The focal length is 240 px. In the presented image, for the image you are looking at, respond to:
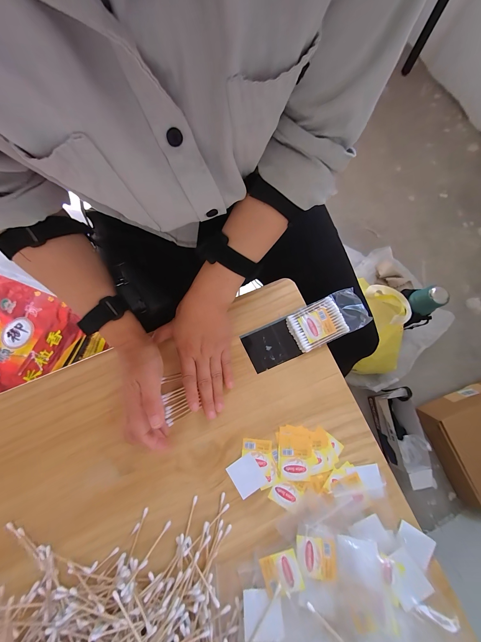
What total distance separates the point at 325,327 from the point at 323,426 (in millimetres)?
137

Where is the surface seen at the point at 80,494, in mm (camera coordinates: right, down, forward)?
(-202, 220, 300)

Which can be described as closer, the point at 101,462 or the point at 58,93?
the point at 58,93

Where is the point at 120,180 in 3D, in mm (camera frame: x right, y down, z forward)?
(-92, -108, 181)

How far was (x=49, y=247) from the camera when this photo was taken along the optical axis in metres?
0.249

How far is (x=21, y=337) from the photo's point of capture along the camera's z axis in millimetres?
863

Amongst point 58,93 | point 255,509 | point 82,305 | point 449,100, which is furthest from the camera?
point 449,100

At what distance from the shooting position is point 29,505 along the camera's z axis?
297mm

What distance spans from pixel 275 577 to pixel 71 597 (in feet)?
0.760

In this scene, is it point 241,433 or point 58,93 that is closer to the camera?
point 58,93

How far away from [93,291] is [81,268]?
2.7 cm

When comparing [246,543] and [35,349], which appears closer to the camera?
[246,543]

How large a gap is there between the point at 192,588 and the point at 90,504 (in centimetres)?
15.4

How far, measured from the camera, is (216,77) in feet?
0.494

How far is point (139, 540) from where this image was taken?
28.9cm

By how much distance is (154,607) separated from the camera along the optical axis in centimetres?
26.3

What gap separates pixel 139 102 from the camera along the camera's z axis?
0.163 metres

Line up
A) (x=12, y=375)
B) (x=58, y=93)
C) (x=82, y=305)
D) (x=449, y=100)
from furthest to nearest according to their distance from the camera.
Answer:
1. (x=449, y=100)
2. (x=12, y=375)
3. (x=82, y=305)
4. (x=58, y=93)

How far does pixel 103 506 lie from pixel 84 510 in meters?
0.024

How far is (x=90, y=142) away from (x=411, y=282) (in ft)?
3.572

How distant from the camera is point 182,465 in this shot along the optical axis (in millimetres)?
311

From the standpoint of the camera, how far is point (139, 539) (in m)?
0.290

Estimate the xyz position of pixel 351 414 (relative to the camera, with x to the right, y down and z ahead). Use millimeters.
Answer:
(155, 130, 328)
